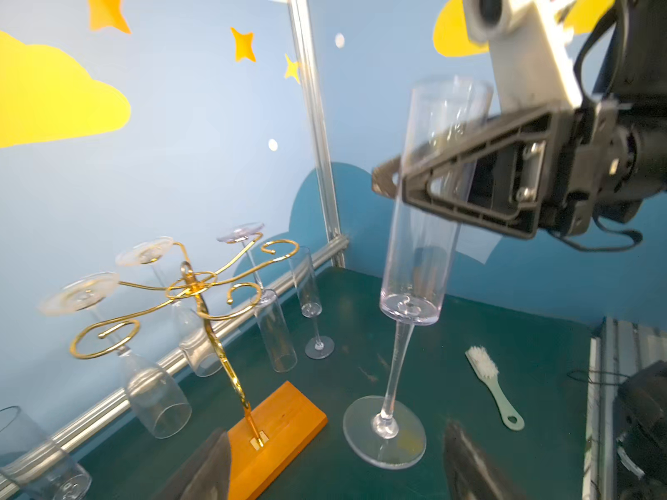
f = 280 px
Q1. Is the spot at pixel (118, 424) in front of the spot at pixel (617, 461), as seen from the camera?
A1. No.

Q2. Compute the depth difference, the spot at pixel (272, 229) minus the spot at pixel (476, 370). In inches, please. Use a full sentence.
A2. The additional distance from the camera to the spot at pixel (272, 229), beyond the spot at pixel (476, 370), is 10.0 inches.

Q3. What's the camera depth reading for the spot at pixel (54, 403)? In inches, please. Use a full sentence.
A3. The image puts the spot at pixel (54, 403) at a depth of 18.3 inches.

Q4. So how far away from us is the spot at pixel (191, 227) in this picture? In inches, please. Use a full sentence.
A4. The camera sees the spot at pixel (191, 227) at a depth of 23.8 inches.

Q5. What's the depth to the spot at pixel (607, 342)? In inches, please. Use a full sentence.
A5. Relative to the camera, the spot at pixel (607, 342) sits at a depth of 20.8 inches.

